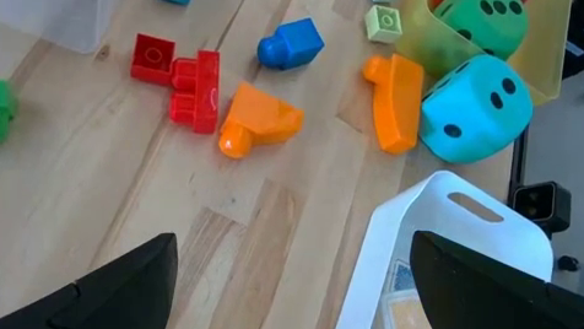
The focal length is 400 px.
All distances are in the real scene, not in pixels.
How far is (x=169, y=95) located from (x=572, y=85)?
2.404 metres

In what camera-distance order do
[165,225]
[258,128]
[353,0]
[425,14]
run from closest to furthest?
1. [165,225]
2. [258,128]
3. [425,14]
4. [353,0]

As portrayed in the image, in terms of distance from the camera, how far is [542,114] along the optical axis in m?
1.977

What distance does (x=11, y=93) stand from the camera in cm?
27.4

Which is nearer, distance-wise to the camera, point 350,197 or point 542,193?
point 350,197

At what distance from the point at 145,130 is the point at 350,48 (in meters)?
0.241

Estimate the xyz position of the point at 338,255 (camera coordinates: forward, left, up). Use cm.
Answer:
(36.1, -4.1, -8.3)

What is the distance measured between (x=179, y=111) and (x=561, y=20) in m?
0.470

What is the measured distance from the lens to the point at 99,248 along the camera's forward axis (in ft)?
0.926

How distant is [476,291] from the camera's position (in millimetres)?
81

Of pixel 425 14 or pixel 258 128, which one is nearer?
pixel 258 128

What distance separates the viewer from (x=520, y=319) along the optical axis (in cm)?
7.0

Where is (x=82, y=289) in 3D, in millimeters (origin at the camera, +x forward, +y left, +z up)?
(68, 38, -23)

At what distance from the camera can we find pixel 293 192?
362 mm

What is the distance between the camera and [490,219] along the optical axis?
36.2 cm

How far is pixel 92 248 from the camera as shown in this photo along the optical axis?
28.0 centimetres

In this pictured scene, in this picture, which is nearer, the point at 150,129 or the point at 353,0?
the point at 150,129

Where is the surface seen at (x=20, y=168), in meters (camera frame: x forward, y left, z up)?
(0.275, 0.200, -0.003)

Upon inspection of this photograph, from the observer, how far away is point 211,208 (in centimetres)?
32.6

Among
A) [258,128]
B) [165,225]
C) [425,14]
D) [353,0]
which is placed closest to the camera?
[165,225]

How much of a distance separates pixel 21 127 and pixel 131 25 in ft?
0.423

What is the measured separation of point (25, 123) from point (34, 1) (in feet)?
0.356

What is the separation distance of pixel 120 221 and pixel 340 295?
196mm
